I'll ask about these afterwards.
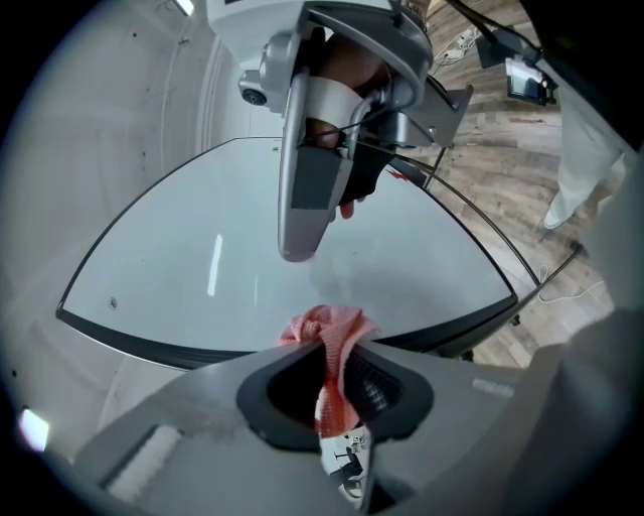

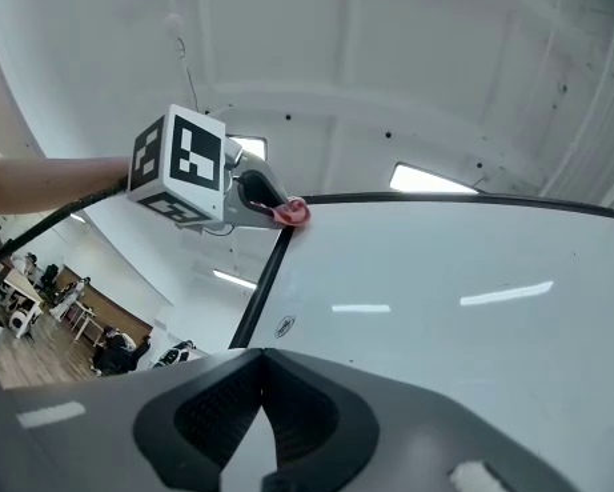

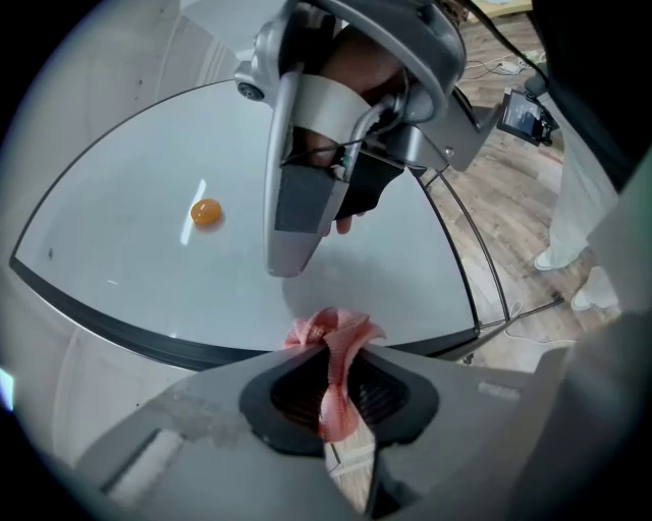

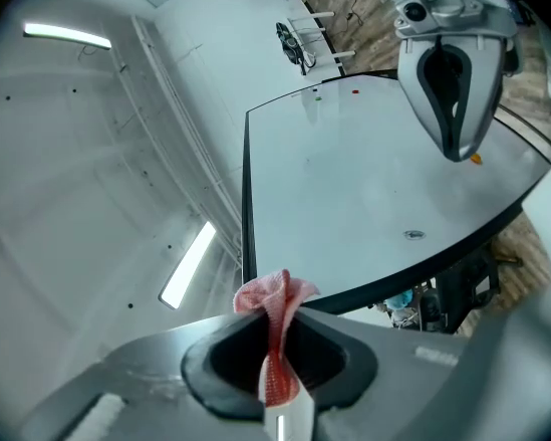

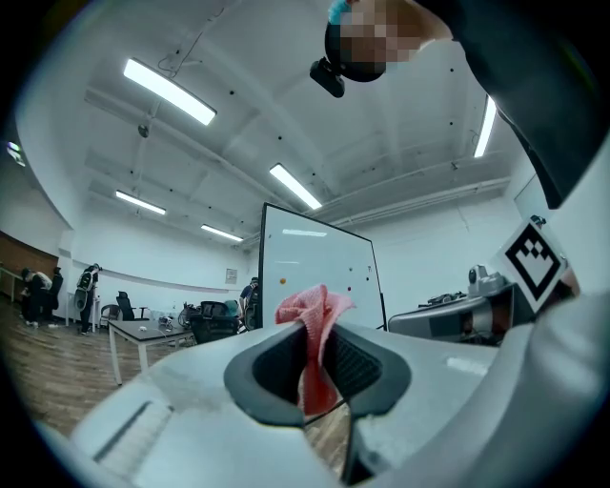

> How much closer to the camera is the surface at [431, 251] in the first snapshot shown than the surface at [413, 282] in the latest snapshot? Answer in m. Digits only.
2.153
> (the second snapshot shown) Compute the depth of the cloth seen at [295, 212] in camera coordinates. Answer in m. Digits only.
0.269
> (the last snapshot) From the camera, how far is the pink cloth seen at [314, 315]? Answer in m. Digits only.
0.094
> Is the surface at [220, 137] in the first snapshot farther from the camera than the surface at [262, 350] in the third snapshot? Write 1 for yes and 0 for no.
1
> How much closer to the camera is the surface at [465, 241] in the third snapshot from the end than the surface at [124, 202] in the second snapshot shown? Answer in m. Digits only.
1.470
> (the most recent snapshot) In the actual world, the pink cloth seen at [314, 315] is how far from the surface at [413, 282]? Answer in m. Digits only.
3.120
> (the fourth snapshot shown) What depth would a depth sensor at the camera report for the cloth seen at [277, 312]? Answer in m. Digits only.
0.088
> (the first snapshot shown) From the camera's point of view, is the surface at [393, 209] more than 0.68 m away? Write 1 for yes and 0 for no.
0
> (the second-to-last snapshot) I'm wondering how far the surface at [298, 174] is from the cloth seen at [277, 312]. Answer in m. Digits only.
0.245
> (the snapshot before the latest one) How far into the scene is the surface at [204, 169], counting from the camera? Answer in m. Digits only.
2.256
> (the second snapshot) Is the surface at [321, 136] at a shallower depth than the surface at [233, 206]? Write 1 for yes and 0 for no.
0
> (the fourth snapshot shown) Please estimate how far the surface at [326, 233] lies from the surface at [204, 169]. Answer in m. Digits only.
2.545
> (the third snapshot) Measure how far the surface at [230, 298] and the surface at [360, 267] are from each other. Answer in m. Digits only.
0.127
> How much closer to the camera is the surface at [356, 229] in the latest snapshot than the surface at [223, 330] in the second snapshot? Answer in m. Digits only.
0.659
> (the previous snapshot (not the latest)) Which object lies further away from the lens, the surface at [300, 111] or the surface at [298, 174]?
surface at [300, 111]
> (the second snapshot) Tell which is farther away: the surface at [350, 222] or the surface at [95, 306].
surface at [95, 306]
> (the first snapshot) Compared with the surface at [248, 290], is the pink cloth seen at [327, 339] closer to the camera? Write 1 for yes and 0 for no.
1
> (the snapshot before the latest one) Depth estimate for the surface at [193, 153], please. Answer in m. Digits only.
2.439
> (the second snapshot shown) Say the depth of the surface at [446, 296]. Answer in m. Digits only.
0.186
